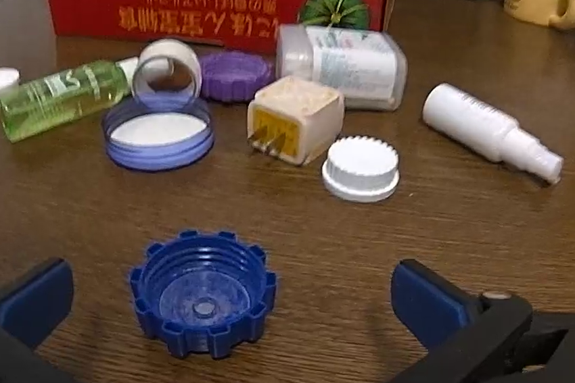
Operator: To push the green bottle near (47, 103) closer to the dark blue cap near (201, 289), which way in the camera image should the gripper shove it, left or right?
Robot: right
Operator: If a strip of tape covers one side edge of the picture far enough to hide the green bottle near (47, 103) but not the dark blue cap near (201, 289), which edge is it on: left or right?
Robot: left
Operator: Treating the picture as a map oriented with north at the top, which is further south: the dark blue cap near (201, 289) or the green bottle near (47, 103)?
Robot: the dark blue cap
